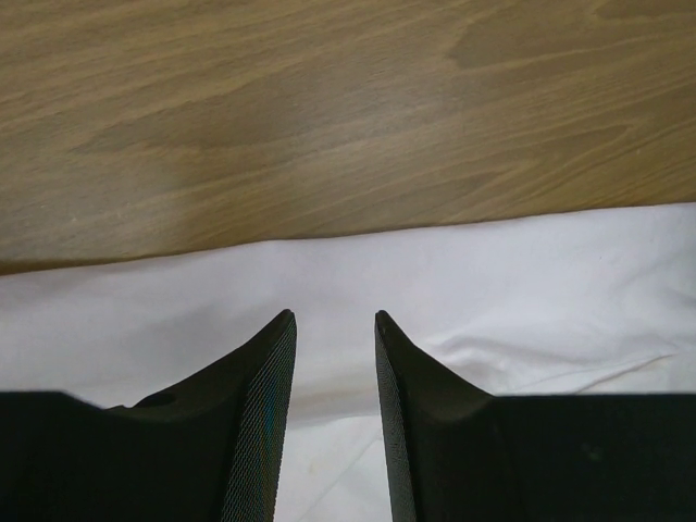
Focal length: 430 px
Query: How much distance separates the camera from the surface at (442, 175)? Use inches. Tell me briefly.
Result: Relative to the camera, the surface at (442, 175) sits at a depth of 9.5in.
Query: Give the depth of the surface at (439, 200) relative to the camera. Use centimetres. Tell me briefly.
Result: In camera coordinates, the surface at (439, 200) has a depth of 24.4cm.
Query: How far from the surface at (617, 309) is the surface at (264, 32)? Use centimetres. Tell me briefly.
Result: The surface at (264, 32) and the surface at (617, 309) sit about 29.2cm from each other.
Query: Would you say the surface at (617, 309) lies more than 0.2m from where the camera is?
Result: Yes
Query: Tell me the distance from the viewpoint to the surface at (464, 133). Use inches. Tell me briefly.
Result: The estimated depth of the surface at (464, 133) from the camera is 9.5in.
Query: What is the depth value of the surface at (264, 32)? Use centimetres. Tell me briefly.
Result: The distance between the lens and the surface at (264, 32) is 19.9cm.
